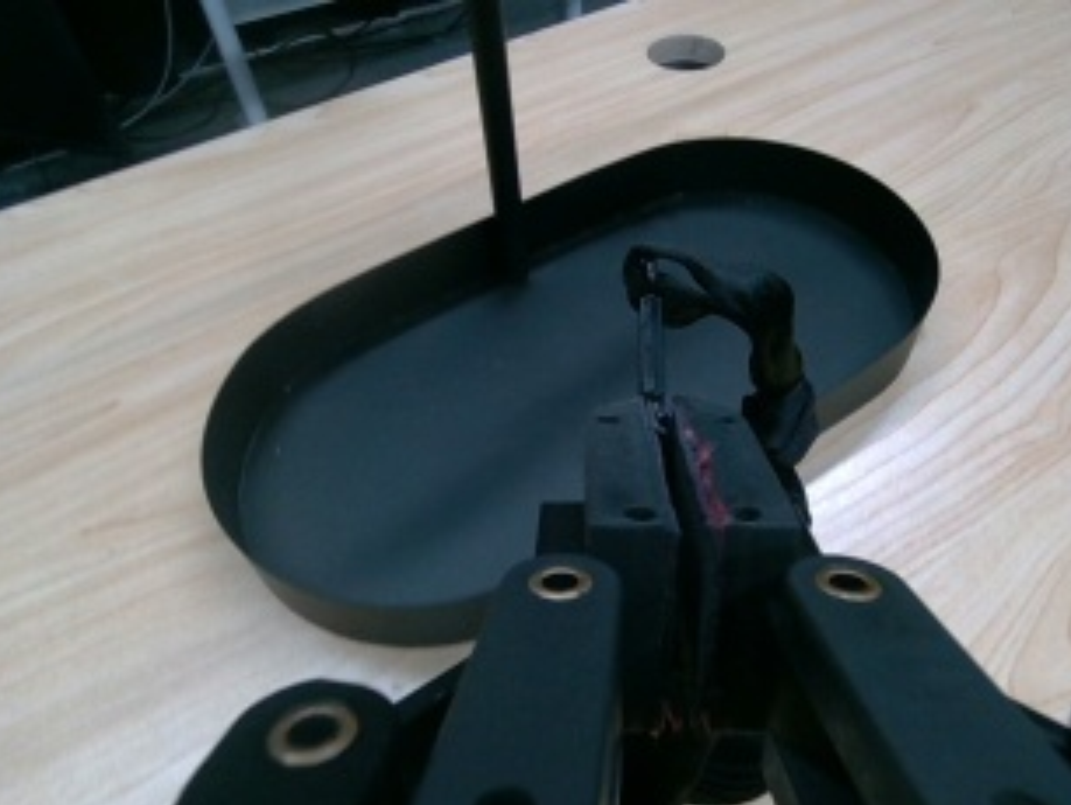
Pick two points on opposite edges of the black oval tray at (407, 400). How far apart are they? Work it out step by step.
Actual span ~ 29.8 cm
Edge pixels: (246, 553), (877, 182)
Apparent span = sqrt((877 - 246)**2 + (553 - 182)**2) = 732 px
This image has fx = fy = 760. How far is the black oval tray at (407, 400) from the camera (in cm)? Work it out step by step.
Depth = focal length * actual span / apparent span = 760 * 29.8 / 732 = 30.9 cm
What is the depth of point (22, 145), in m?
1.542
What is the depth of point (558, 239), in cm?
35.1
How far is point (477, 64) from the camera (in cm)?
26.0
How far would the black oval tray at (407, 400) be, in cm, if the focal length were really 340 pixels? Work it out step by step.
Depth = focal length * actual span / apparent span = 340 * 29.8 / 732 = 13.8 cm
